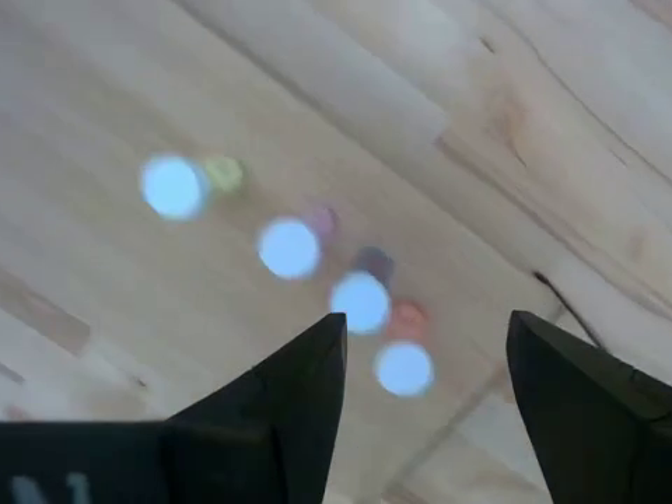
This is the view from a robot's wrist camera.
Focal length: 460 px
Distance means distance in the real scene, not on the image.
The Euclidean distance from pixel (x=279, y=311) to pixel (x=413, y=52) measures 0.179 metres.
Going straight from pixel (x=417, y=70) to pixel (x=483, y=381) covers 0.198 metres.
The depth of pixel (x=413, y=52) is 0.273 metres.
